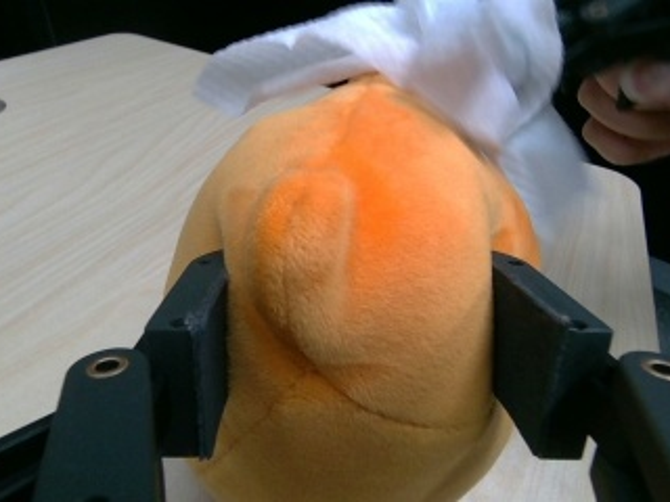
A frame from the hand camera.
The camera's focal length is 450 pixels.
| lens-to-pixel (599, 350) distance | 6.9 cm. |
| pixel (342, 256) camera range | 7.8 cm. |
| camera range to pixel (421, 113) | 9.9 cm. |
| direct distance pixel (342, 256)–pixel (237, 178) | 3.1 cm. |
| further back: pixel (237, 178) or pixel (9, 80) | Pixel (9, 80). |
